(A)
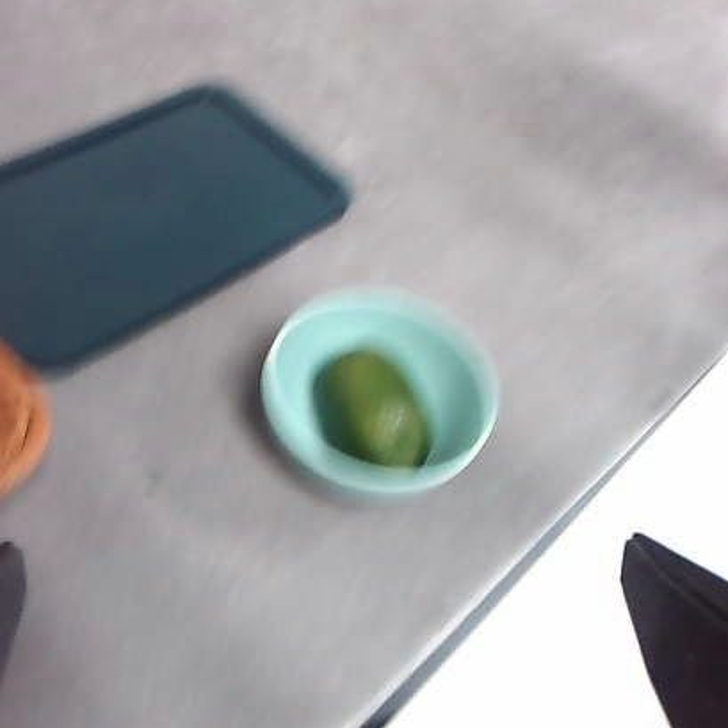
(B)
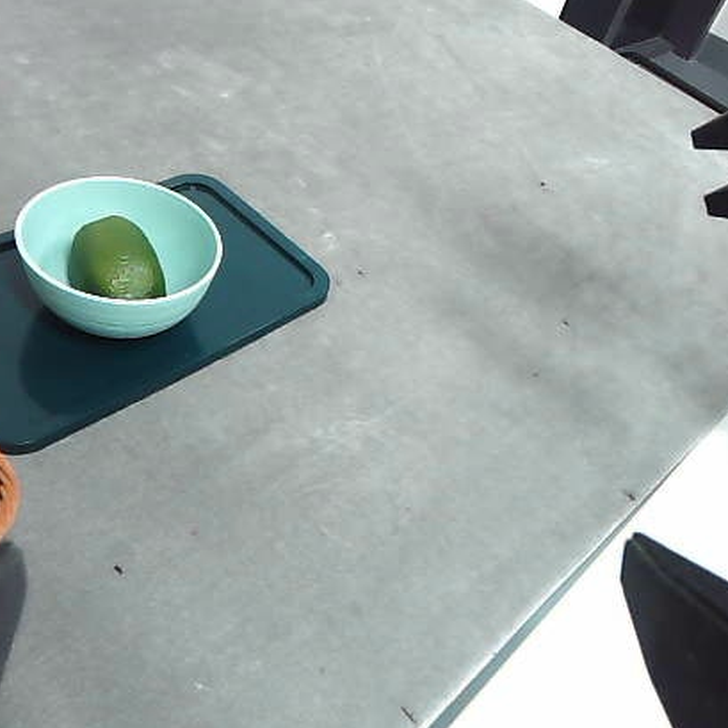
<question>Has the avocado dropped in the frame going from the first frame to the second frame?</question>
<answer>No.</answer>
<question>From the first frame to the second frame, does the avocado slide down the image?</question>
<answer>No.</answer>
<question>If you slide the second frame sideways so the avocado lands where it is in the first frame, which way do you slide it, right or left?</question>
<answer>Right.</answer>
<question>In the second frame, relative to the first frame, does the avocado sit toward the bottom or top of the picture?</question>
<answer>Top.</answer>
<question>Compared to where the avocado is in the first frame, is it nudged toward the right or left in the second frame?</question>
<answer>Left.</answer>
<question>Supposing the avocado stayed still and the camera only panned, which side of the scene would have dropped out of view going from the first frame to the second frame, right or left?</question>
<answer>Left.</answer>
